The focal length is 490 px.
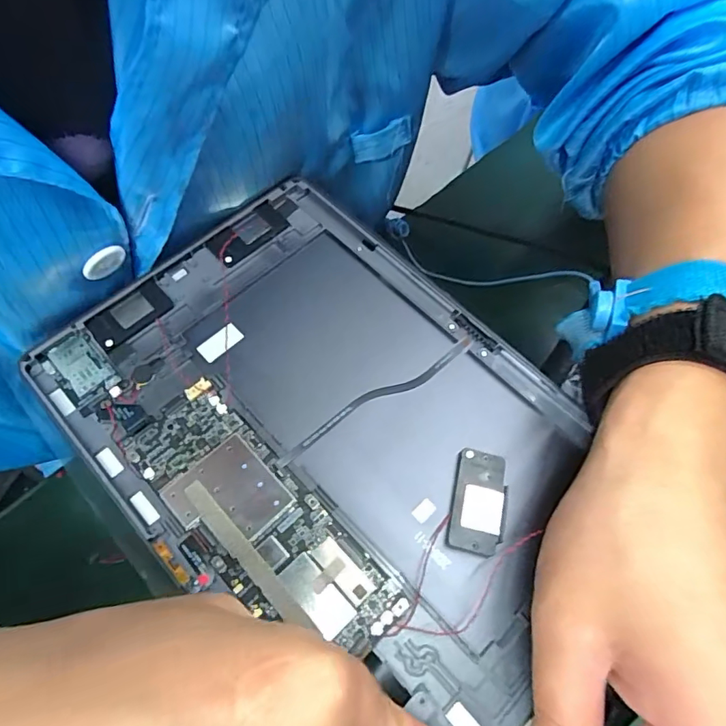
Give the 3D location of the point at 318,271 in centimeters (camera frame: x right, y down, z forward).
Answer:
(-2.3, -4.5, 24.7)

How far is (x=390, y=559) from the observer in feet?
0.611

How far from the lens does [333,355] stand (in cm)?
23.2

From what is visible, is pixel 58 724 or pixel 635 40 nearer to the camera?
pixel 58 724

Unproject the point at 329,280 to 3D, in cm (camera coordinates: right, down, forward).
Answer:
(-1.7, -4.1, 24.6)

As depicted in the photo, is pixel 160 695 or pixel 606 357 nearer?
pixel 160 695

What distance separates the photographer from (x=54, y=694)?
0.292 feet

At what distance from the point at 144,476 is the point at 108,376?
50 mm

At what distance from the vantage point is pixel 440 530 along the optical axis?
19.3 cm

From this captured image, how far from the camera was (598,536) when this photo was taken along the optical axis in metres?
0.151

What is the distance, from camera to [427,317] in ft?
0.771

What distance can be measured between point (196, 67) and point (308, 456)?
0.146m

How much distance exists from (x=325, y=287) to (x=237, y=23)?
0.367 feet

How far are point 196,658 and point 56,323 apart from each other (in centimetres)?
16.9

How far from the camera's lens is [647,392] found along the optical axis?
0.542 feet

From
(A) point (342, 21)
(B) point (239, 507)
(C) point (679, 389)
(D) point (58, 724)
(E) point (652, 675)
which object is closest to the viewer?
(D) point (58, 724)

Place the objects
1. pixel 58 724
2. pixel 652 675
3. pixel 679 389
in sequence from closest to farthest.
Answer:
pixel 58 724
pixel 652 675
pixel 679 389

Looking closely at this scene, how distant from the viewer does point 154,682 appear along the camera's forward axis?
3.74 inches

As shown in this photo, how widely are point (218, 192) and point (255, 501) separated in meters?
0.140

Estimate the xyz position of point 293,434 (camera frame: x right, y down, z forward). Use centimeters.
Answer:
(-3.0, 3.0, 20.5)

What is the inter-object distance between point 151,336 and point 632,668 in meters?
0.211

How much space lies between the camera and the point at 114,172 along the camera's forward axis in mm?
190
